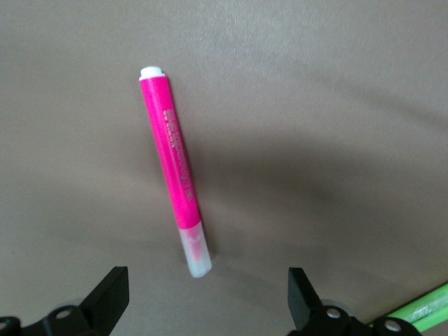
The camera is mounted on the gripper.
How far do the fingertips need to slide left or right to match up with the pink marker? Left: 0.8 inches.
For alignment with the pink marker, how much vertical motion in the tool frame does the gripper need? Up: 2.4 inches.
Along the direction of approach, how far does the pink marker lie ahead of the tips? 0.2 inches.
